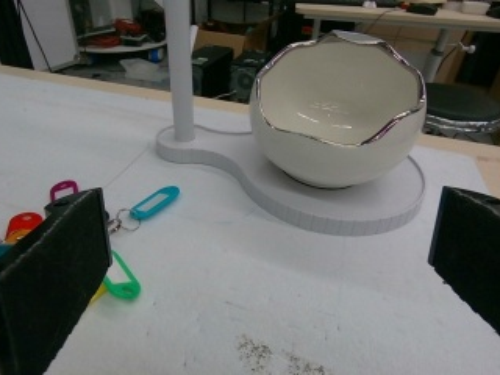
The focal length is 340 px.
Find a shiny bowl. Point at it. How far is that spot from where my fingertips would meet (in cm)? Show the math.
Where the fingertips would meet: at (259, 206), depth ≈ 11.2 cm
Shiny bowl: at (336, 105), depth ≈ 30.9 cm
Ahead = object depth − fingertip depth = 30.9 − 11.2 = 19.7 cm
Right of the fingertips ≈ 8.6 cm
Down from the fingertips ≈ -8.1 cm
Straight-line distance = √(ahead² + right² + down²) = √(19.7² + 8.6² + (-8.1)²) = 23.0 cm
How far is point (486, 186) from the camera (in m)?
0.336
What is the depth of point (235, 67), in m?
1.753
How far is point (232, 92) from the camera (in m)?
1.778
